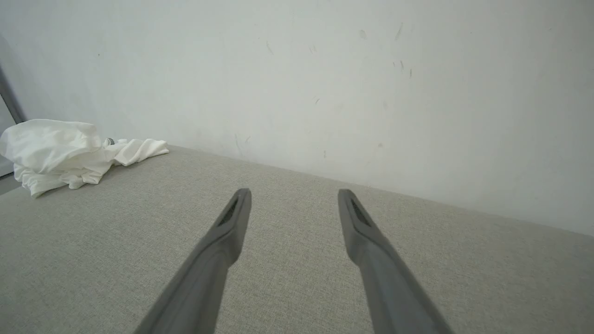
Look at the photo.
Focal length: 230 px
Quick one: depth of pixel column 51, row 313?
[1] 21 cm [2] 10 cm [3] 45 cm [4] 5 cm
Answer:
1
Is the camera closer to pixel column 465, row 66 than to pixel column 231, row 41?
[1] Yes [2] No
Answer:
1
Which one's further back, pixel column 341, row 83 or pixel column 105, row 280?
[1] pixel column 341, row 83 [2] pixel column 105, row 280
Answer:
1
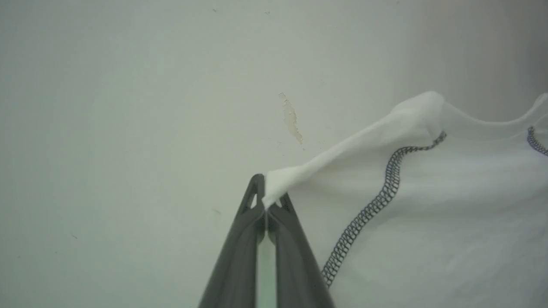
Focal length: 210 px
Quick one: depth of pixel column 107, row 251?
[1] 29 cm [2] 55 cm
Answer:
1
Which one's further back, pixel column 94, row 85 or pixel column 57, row 179?
[1] pixel column 94, row 85 [2] pixel column 57, row 179
Answer:
2
